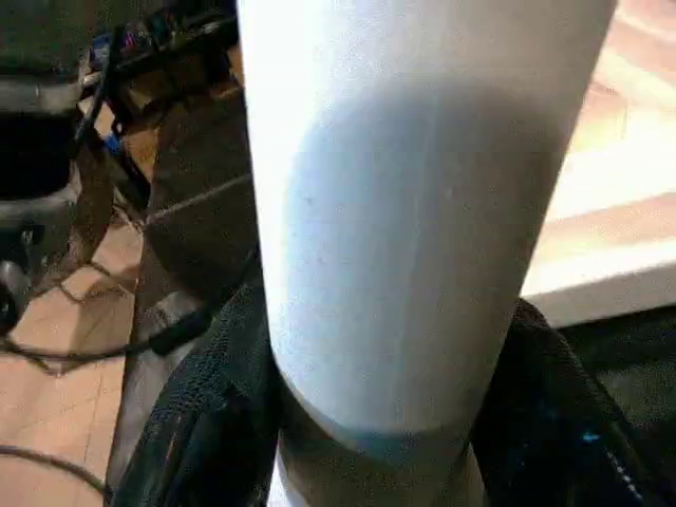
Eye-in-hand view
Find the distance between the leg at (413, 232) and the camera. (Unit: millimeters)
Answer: Approximately 49mm.
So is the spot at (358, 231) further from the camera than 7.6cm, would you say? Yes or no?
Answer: No
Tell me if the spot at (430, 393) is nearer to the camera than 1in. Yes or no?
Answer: No
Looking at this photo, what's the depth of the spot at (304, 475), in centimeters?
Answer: Its depth is about 8.0cm.
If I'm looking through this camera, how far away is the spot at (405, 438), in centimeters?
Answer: Roughly 6.8cm from the viewpoint.
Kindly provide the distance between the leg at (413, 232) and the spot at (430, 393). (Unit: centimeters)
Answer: 2.8cm
